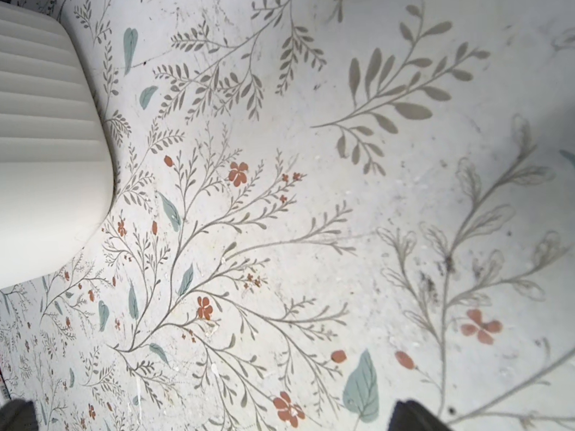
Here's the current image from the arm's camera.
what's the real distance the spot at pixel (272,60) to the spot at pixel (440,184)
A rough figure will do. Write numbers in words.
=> Four inches.
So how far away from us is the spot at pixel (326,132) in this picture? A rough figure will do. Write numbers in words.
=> Seven inches.
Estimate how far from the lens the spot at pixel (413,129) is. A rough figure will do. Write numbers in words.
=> Six inches.
